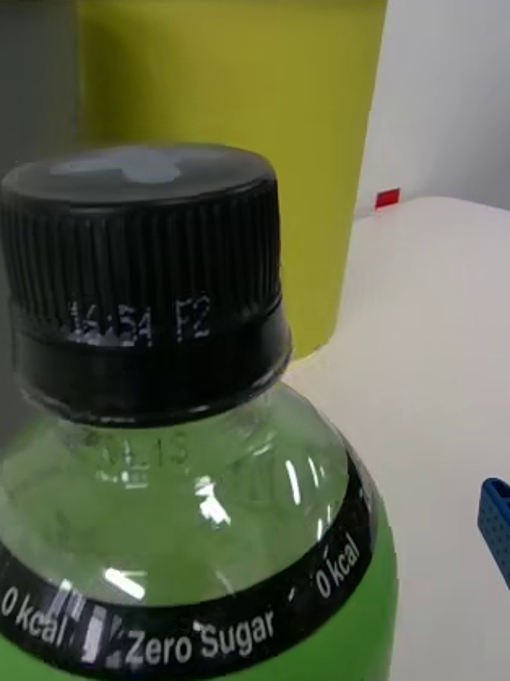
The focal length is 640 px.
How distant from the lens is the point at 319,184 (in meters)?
0.386

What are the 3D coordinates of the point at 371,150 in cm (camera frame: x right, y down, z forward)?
(12.6, -20.7, 69.0)

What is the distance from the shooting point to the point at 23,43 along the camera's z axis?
0.238 metres

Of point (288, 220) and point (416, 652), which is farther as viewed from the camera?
point (288, 220)

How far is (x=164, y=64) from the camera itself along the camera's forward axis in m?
0.327

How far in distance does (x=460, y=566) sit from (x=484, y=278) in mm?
338

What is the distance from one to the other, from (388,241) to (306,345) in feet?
0.823

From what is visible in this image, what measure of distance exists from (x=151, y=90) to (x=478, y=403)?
263mm

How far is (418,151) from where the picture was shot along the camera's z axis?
28.92 inches

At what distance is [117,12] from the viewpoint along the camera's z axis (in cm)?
31.7

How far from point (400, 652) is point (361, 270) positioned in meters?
0.390

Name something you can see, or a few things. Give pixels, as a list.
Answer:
- bottle (171,581)

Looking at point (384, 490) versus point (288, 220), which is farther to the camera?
point (288, 220)

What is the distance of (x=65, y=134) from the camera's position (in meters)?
0.284

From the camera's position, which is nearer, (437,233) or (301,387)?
(301,387)

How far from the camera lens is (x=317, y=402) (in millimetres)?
398

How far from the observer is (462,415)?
1.252 feet

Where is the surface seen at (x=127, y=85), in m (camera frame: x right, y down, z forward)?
(-0.069, -0.137, 0.338)
